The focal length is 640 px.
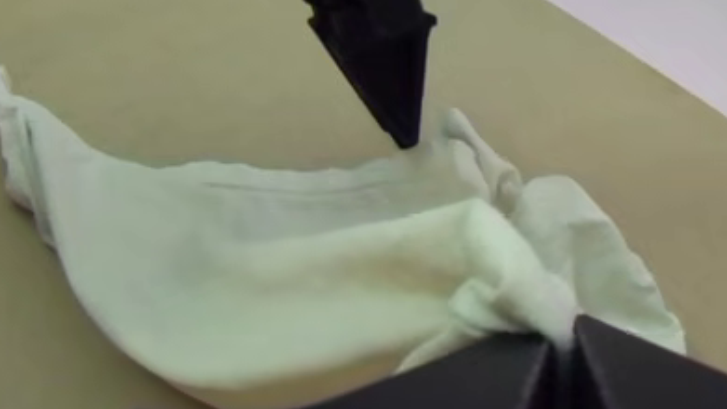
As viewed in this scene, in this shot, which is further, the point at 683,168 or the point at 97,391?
the point at 683,168

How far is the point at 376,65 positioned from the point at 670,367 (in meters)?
0.270

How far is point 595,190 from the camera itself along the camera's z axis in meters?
0.440

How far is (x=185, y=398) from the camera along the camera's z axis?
32.2 cm

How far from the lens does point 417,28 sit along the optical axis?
304mm

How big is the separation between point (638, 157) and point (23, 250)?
1.505 feet

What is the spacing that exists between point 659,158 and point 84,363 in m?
0.437

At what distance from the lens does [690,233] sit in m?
0.413

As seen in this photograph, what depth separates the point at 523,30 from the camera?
0.580 m

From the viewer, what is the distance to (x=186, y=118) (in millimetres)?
472

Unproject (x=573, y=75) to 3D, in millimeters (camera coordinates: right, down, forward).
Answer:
(183, -115, 535)

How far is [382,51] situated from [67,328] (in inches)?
9.57

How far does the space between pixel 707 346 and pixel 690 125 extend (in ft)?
0.762

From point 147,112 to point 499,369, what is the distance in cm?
44.9

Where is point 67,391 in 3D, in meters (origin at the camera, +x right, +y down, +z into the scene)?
(-0.173, 0.102, 0.323)

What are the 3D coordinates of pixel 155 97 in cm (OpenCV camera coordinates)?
(-16.9, -7.9, 48.5)

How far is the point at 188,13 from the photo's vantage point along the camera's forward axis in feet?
1.860

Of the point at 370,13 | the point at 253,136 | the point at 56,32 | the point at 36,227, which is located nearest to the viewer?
the point at 370,13

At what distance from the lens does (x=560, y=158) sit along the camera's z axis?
460 millimetres

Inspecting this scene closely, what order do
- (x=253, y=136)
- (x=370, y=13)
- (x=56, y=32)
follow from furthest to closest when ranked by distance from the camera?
1. (x=56, y=32)
2. (x=253, y=136)
3. (x=370, y=13)

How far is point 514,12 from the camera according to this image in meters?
0.601

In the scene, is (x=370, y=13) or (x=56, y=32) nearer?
(x=370, y=13)

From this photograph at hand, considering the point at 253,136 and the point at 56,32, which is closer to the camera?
the point at 253,136
